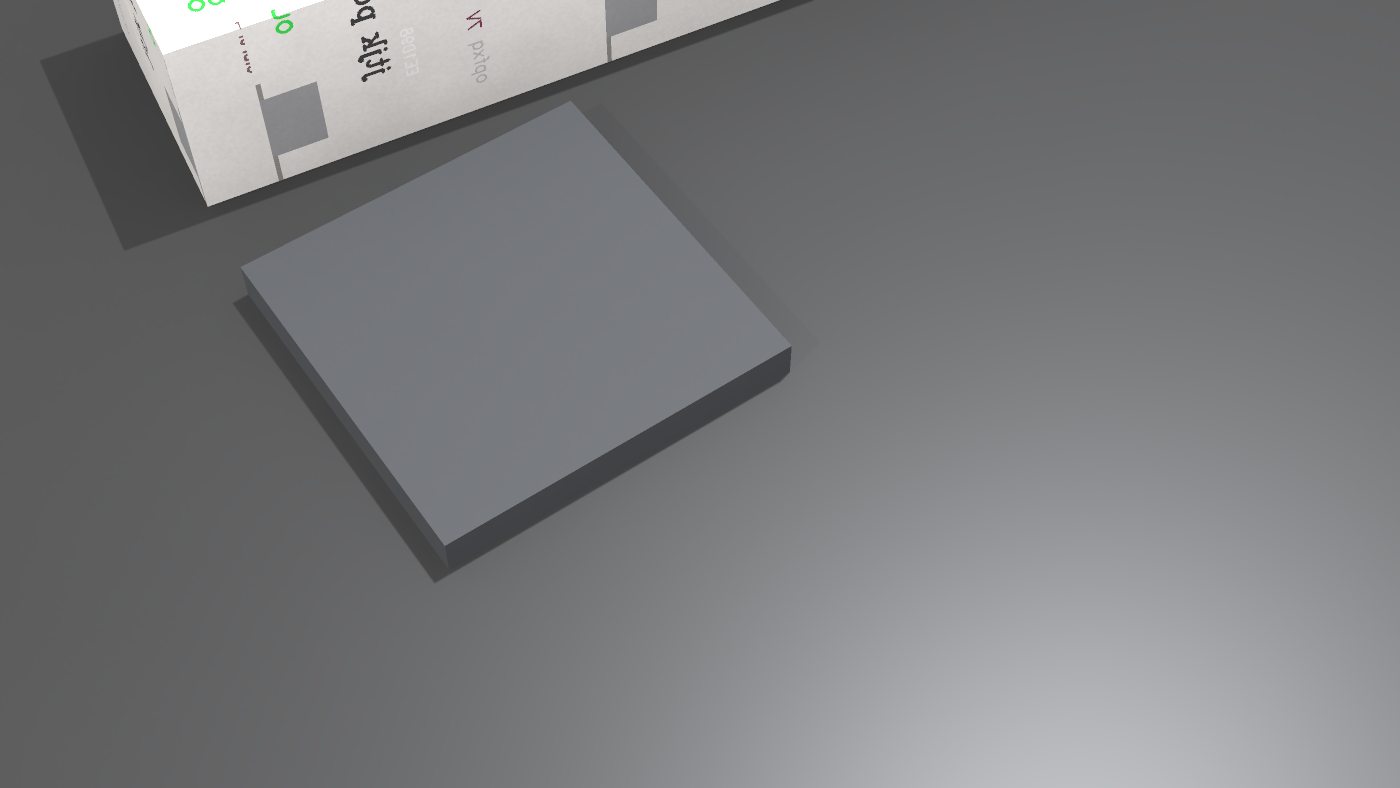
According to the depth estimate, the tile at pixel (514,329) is 33.0 centimeters from the camera.
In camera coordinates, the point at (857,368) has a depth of 33.6 centimeters.
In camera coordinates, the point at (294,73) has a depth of 33.9 centimeters.
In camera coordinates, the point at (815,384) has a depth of 33.4 centimeters.
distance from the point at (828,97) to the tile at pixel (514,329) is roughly 7.9 centimeters
